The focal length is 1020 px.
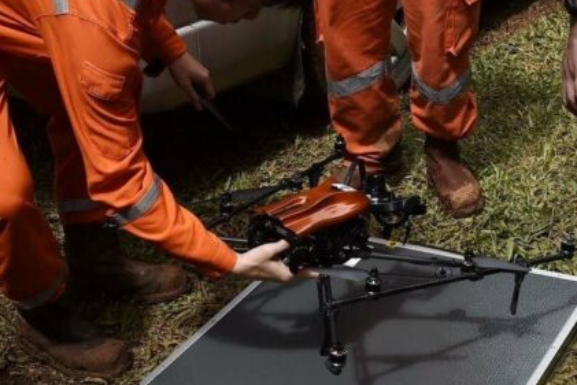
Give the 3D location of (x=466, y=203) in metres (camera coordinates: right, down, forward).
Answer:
(0.60, 0.04, 3.44)

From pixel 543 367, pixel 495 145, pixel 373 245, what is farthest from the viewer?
pixel 495 145

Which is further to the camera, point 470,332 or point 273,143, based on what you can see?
point 273,143

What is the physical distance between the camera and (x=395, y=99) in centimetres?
352

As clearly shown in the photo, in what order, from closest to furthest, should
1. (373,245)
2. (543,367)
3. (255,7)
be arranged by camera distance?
(255,7), (543,367), (373,245)

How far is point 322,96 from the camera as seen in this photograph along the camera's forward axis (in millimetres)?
3939

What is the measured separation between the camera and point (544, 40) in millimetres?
4753

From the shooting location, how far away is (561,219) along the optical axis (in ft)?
11.1

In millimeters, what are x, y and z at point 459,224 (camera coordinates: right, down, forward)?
(578, 106, 3433)

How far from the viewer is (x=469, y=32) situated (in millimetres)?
3250

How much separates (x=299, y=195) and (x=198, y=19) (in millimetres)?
787

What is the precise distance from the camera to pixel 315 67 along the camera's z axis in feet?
12.6

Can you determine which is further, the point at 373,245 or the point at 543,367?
the point at 373,245

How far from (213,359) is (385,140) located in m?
1.10

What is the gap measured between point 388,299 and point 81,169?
3.20 feet

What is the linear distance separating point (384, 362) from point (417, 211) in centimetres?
43

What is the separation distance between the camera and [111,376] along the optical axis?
9.40 ft

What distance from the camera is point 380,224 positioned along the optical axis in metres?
3.14

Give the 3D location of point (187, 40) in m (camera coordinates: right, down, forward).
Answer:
(-0.32, -0.48, 3.19)

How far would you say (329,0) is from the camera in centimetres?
328

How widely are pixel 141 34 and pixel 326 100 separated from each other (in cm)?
165

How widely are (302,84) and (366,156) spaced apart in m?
0.46

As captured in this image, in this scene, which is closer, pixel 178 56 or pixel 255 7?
pixel 255 7
